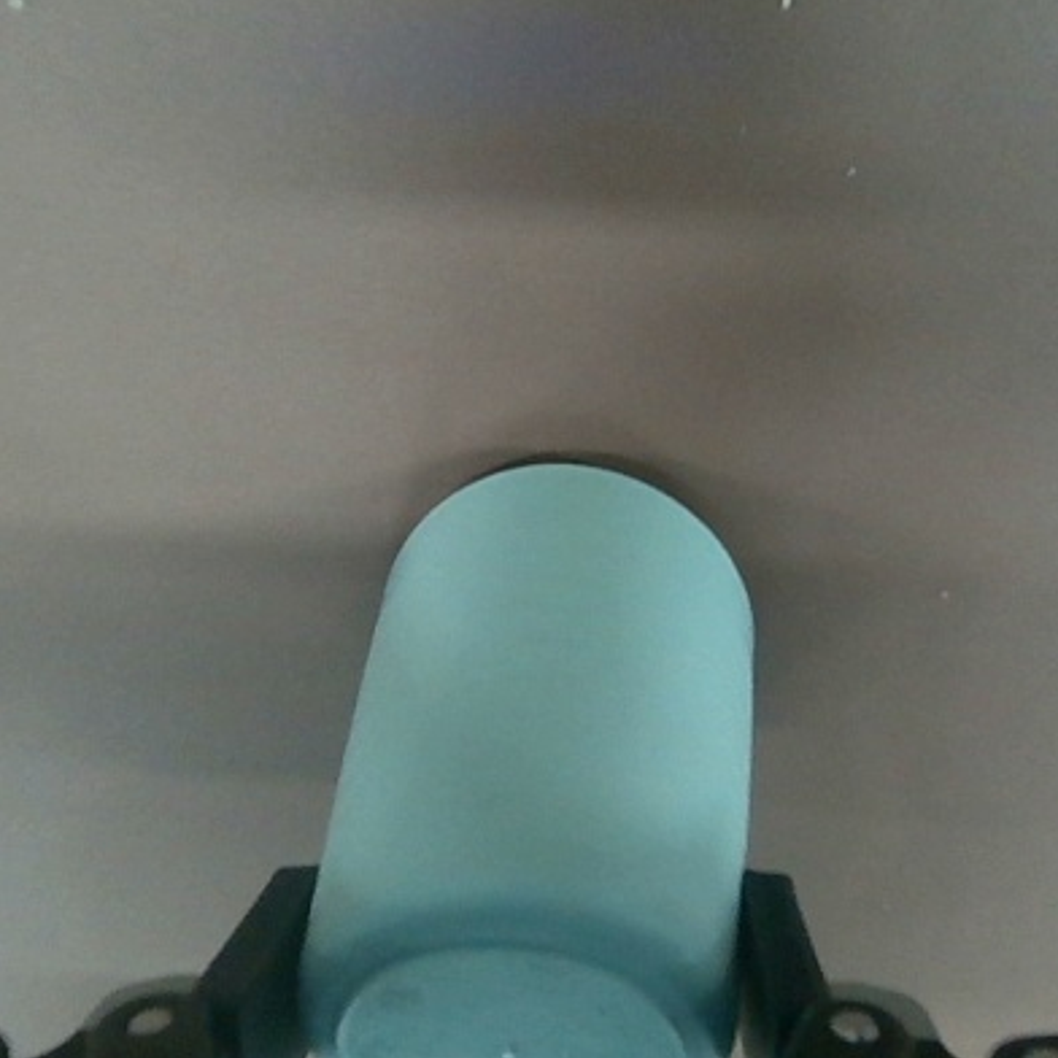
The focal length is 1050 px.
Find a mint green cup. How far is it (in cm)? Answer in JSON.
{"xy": [522, 951], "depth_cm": 11.4}
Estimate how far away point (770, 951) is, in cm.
13.0
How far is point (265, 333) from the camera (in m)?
0.175
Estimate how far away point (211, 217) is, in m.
0.165
